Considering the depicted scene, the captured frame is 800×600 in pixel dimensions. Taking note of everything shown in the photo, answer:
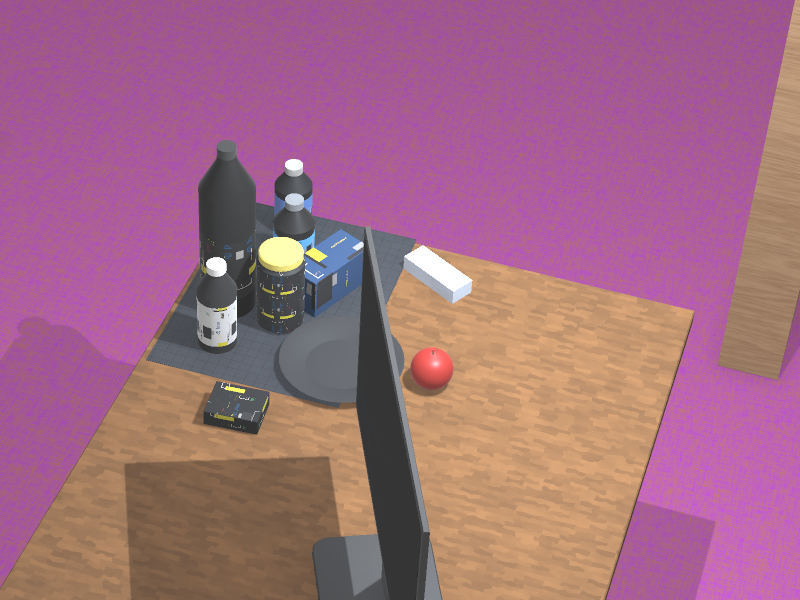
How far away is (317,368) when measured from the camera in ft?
10.273

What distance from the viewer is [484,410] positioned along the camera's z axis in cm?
308.7

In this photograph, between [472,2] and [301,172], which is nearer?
[301,172]

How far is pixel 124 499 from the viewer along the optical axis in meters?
2.916

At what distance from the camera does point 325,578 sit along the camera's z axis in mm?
2811

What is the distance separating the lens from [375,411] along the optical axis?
2.693 meters

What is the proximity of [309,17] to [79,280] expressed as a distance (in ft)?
3.858

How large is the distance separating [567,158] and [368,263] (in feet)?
7.593

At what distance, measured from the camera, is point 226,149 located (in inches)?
119.31

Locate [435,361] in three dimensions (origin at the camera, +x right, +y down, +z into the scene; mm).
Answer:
(54, 93, 3076)

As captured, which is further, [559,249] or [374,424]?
[559,249]

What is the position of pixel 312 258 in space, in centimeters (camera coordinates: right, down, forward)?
(-13.9, -6.6, 322.1)

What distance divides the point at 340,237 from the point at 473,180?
162.1 centimetres

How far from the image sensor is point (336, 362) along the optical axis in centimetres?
314.3

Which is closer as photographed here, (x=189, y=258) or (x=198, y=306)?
(x=198, y=306)

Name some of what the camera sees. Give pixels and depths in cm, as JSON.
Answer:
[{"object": "jar", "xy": [280, 285], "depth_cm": 311.7}, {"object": "box", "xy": [236, 407], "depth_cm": 302.7}]

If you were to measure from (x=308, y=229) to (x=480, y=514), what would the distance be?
579 millimetres

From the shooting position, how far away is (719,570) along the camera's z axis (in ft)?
13.027
